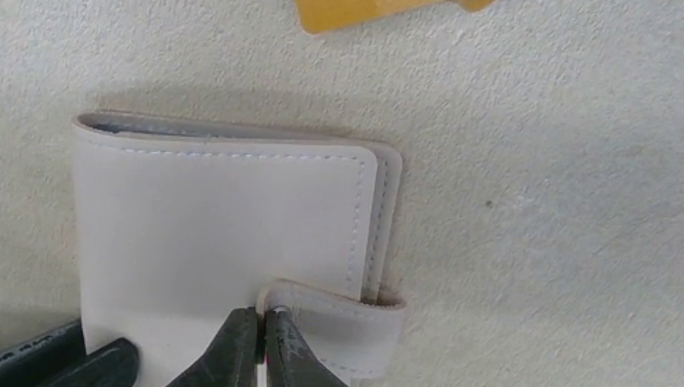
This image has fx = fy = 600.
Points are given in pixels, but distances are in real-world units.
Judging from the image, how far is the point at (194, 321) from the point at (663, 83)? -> Around 12.8 centimeters.
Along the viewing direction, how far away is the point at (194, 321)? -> The depth is 16.0 centimeters.
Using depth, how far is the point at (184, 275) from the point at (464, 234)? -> Approximately 7.4 centimeters.
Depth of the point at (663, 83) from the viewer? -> Roughly 14.6 centimeters from the viewpoint.
